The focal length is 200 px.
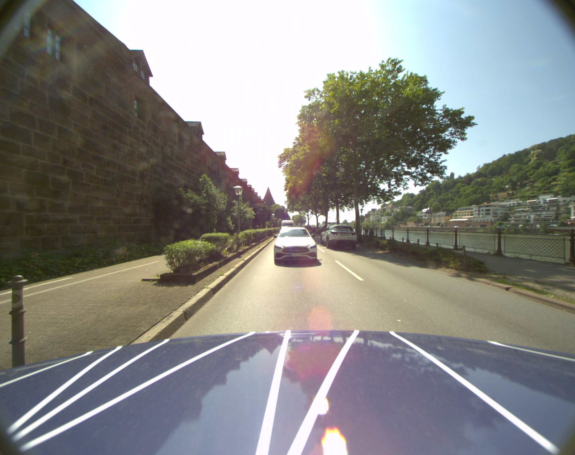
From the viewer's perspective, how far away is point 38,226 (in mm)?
6212

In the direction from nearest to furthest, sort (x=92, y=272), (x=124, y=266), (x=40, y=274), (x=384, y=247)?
(x=40, y=274)
(x=92, y=272)
(x=124, y=266)
(x=384, y=247)

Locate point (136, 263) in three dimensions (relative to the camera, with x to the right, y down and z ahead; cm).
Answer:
(-594, 132, 788)

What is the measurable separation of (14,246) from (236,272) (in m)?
6.15

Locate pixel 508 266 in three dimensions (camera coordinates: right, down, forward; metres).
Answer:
(8.67, 1.43, 7.97)

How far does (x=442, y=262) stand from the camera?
7671 mm

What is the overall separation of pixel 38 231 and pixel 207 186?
9321mm

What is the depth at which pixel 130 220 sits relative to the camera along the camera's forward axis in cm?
985

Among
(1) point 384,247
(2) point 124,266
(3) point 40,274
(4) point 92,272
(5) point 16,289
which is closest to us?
(5) point 16,289

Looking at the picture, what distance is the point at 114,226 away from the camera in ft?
29.3

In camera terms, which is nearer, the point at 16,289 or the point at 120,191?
the point at 16,289

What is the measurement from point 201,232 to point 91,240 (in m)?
6.40

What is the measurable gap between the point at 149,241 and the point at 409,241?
60.5 feet

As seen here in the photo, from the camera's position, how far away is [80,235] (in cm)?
748

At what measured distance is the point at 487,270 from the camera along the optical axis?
22.0 ft

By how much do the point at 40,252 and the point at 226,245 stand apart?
555cm

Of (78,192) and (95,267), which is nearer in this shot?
(95,267)

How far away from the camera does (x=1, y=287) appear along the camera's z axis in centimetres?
441

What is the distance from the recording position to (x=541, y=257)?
26.4 ft

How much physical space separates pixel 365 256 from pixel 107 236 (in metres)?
12.3

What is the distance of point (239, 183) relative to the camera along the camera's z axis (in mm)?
32346

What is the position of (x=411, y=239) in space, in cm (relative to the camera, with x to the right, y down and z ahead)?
(1032, 83, 1701)

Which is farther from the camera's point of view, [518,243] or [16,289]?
[518,243]
